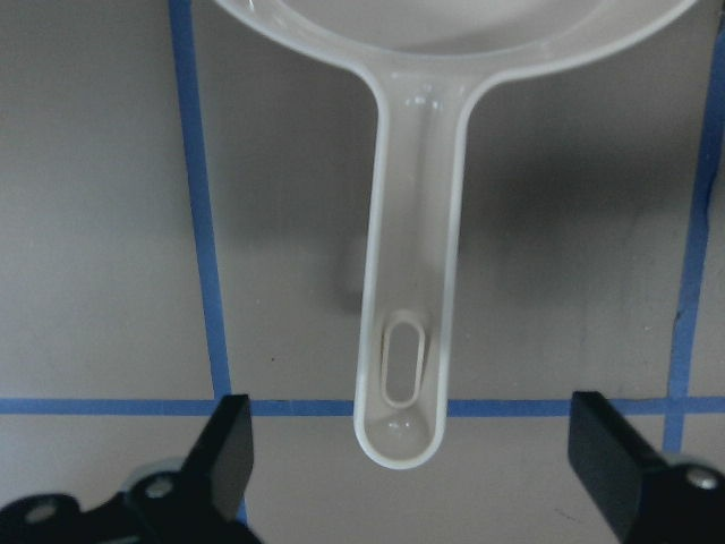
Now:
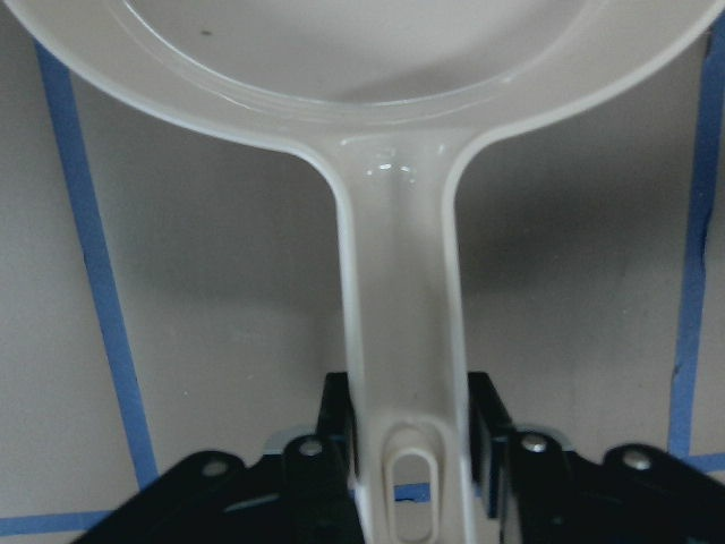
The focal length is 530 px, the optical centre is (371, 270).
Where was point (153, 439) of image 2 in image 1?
[227, 338]
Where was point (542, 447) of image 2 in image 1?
on the gripper
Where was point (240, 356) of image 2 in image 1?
[304, 272]
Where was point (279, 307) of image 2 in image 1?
[339, 232]
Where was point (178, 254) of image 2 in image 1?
[262, 182]
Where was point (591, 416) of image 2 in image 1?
[600, 351]
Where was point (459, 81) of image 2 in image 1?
[502, 48]
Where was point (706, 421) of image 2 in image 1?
[704, 365]
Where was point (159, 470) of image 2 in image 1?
[229, 367]
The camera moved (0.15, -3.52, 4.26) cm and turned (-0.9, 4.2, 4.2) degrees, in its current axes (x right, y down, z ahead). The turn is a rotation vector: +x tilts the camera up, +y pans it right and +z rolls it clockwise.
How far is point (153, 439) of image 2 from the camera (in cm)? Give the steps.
Same point in image 1: (227, 338)
Lens distortion: small
Without the rotation = (227, 338) rotated by (0.9, -4.2, -4.2) degrees = (190, 343)
Disparity in y = 343 − 439 = -96 px
Pixels from centre = 343 − 270 = 73 px
Depth = (focal length × move down − pixels from centre × move ahead) ÷ disparity = (530 × (-3.52) − 73 × 4.26) ÷ (-96) = (-1865.6 − 310.98) ÷ (-96) = -2176.58 ÷ (-96) = 22.7 cm
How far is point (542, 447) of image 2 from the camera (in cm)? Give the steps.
Same point in image 1: it moves with the camera, so can't triangulate
Depth ≈ 10.9 cm
